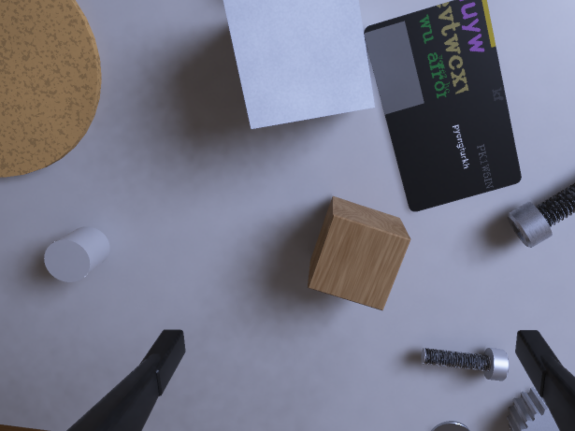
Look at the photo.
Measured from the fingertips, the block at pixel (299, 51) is 9.9 cm away.
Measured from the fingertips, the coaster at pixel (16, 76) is 18.0 cm away.
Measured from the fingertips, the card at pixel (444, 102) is 11.7 cm away.
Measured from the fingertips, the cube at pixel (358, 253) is 5.0 cm away.
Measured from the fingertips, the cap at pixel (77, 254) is 13.1 cm away.
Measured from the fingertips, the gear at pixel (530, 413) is 14.1 cm away.
